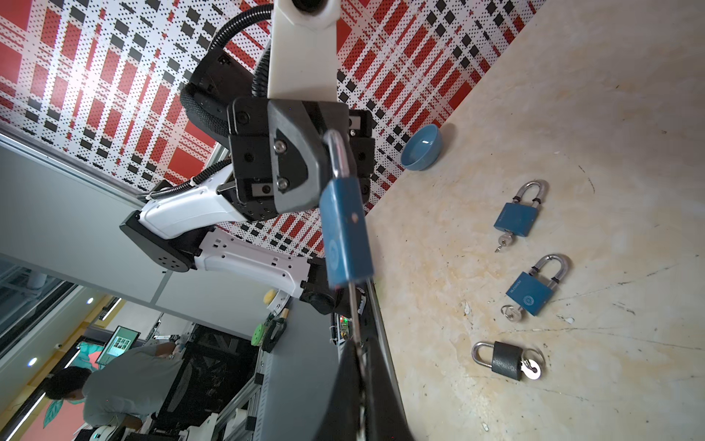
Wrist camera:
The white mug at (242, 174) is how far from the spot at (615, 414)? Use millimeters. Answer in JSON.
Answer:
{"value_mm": null}
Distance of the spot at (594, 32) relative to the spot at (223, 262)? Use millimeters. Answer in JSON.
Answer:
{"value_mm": 719}
